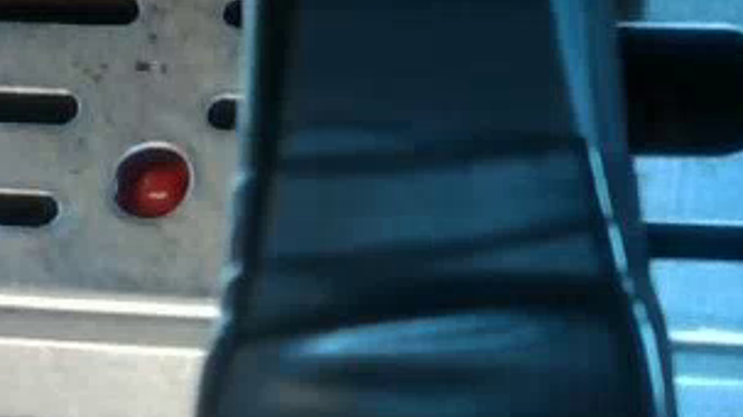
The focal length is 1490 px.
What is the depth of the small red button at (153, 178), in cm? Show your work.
Actual size ≈ 1.0 cm
Edge pixels: (153, 145), (153, 217)
Apparent size = 217 - 145 = 72 px
Depth = focal length × actual size / apparent size = 1490 × 1.0 / 72 = 20.7 cm
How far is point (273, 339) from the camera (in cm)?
8.9
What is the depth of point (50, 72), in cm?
21.1
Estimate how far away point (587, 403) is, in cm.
8.7
